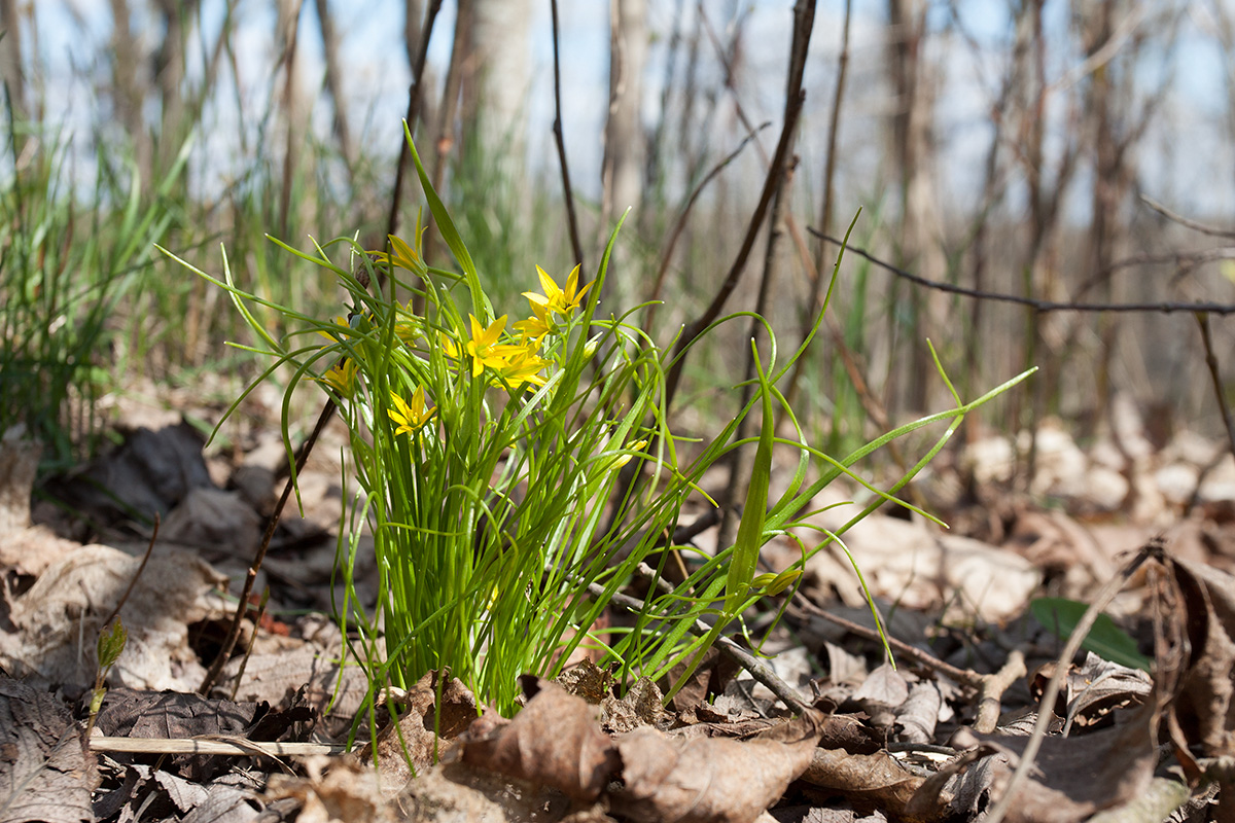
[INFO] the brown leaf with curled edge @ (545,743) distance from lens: 0.264 m.
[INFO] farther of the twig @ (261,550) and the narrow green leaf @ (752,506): The twig.
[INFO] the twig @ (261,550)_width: 0.003 m.
